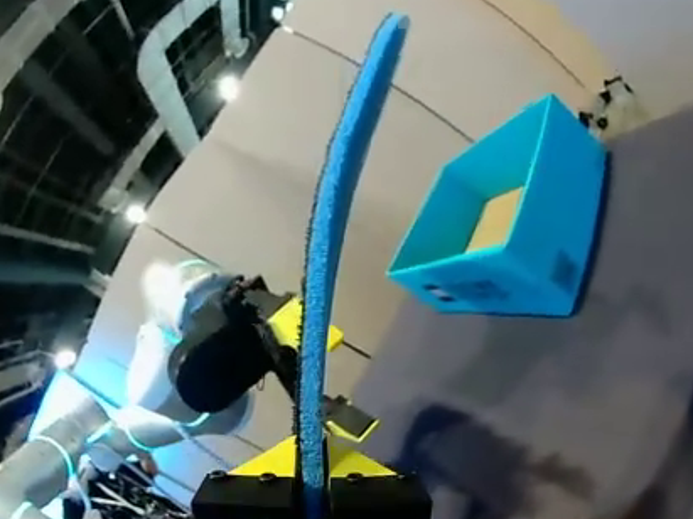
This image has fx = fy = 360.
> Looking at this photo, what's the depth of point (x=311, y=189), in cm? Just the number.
196.6
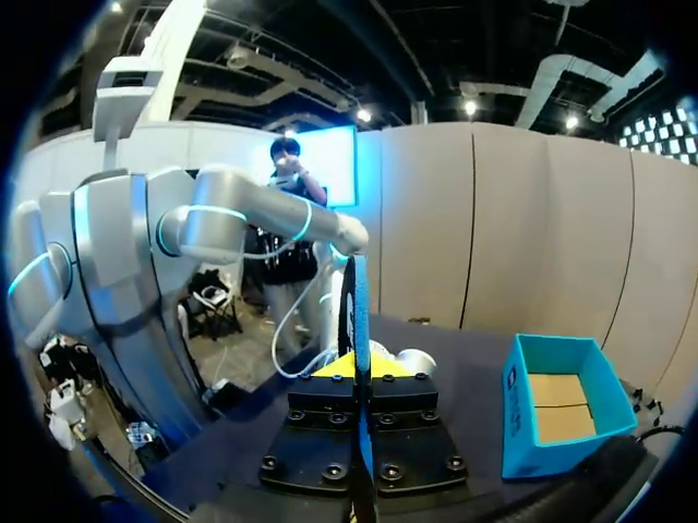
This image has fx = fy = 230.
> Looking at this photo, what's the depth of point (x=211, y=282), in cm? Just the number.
204.7
